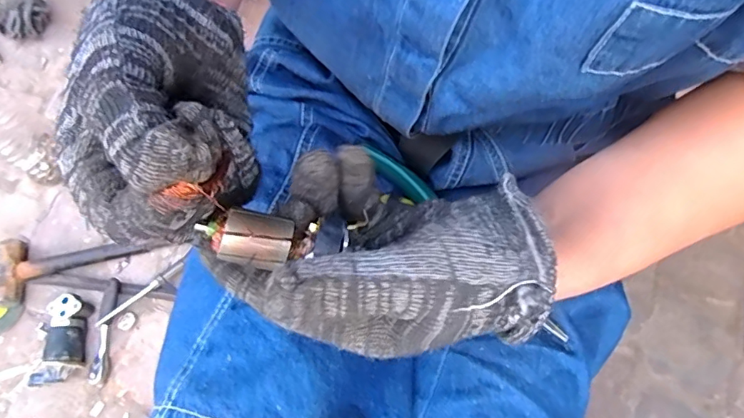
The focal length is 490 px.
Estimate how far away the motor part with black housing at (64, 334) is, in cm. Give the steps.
Edge pixels: (74, 293), (52, 383)
Actual span across the view ≈ 13.2 cm
Span in the image = √((74 − 52)² + (383 − 293)²) = 93 px
Depth = focal length × actual span / span in the image = 490 × 13.2 / 93 = 69.5 cm
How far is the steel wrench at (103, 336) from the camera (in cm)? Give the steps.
Edge pixels: (113, 277), (97, 385)
Actual span across the view ≈ 15.9 cm
Span in the image = √((113 − 97)² + (385 − 277)²) = 109 px
Depth = focal length × actual span / span in the image = 490 × 15.9 / 109 = 71.5 cm
